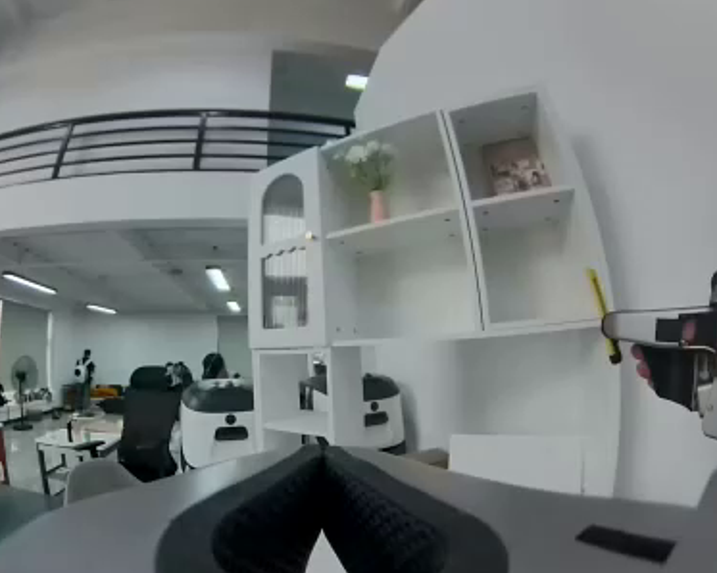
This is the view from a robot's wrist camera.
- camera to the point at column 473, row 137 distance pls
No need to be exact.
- About 88 centimetres.
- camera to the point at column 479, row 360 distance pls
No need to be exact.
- About 123 centimetres.
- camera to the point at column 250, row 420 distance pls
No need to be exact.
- About 128 centimetres.
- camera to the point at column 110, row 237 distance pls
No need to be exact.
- About 237 centimetres.
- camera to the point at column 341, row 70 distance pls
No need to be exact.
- About 350 centimetres.
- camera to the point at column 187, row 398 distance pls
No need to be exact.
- About 126 centimetres.
